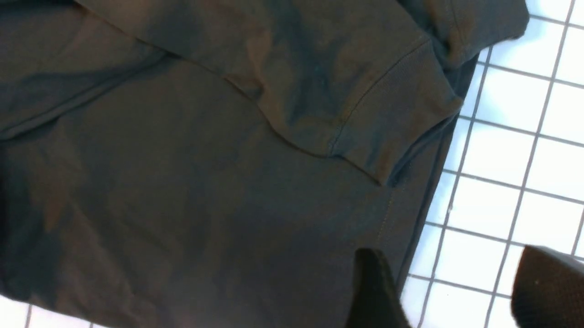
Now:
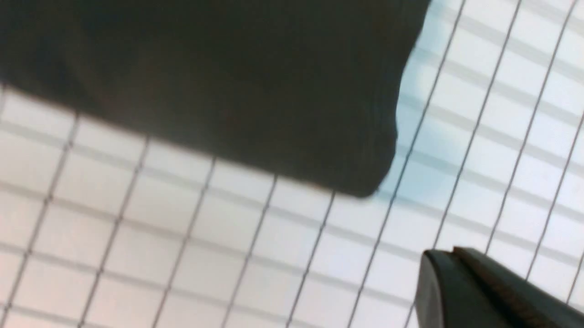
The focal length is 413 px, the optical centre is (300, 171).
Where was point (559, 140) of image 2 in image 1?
out of view
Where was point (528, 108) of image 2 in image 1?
out of view
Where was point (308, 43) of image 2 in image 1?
out of view
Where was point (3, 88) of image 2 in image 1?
out of view
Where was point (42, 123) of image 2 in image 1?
out of view
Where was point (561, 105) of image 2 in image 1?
out of view
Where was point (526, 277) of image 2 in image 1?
out of view
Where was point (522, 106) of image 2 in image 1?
out of view
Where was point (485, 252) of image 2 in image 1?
out of view
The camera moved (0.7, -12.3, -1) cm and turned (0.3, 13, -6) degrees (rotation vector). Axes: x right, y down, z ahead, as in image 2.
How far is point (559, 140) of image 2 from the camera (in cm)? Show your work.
In image 1: out of view, so can't triangulate
Depth ≈ 34.8 cm
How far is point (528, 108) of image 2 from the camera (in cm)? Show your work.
In image 1: out of view, so can't triangulate
Depth ≈ 34.0 cm
